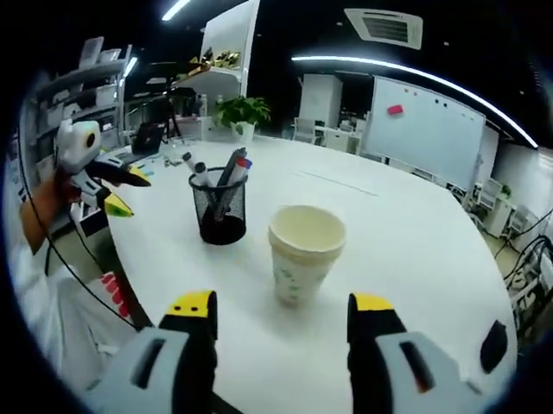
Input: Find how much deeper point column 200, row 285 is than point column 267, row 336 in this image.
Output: Around 4.5 cm.
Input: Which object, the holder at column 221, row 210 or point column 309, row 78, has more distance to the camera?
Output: Point column 309, row 78.
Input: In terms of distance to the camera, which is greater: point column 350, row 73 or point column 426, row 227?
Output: Point column 350, row 73.
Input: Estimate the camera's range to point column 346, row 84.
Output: Around 483.1 cm.
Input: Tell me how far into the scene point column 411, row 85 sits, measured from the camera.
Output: Around 80.6 cm.
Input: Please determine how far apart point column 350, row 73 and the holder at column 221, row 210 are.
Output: Around 596.9 cm.
